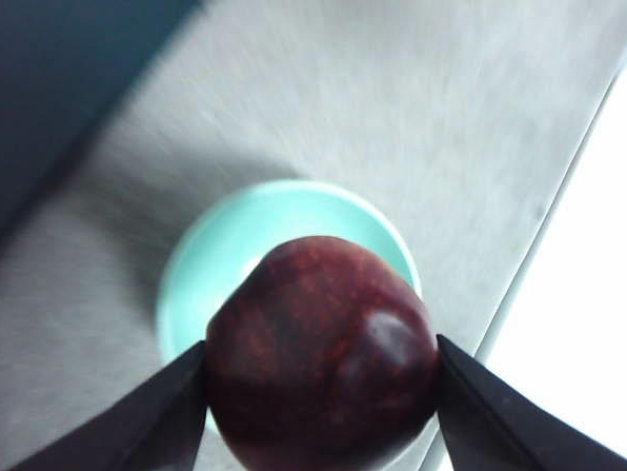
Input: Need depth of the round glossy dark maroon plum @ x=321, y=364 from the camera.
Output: 9 centimeters.
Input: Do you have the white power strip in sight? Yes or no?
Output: No.
